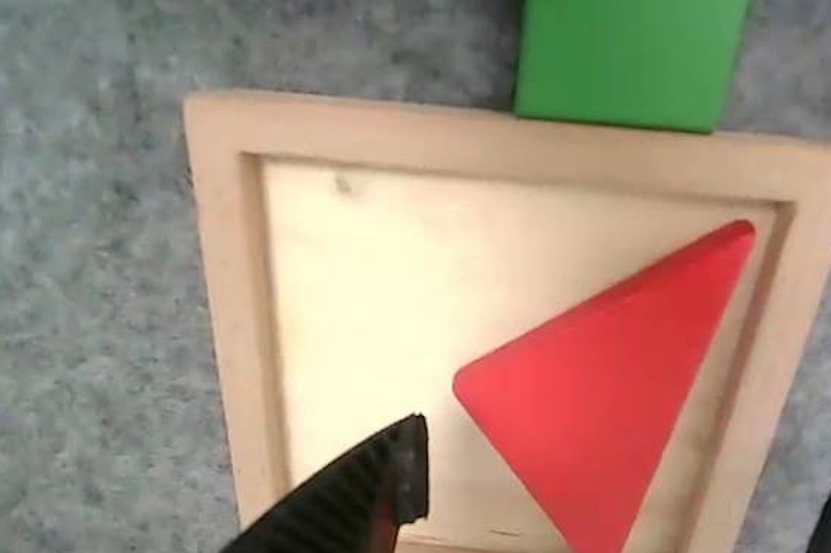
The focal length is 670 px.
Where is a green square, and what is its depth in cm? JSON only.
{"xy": [633, 42], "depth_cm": 11.2}
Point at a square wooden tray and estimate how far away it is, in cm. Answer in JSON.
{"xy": [220, 319], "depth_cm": 14.2}
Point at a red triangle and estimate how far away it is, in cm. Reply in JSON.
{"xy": [604, 409], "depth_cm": 14.5}
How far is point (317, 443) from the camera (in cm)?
16.4
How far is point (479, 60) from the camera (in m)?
0.123
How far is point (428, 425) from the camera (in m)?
0.160
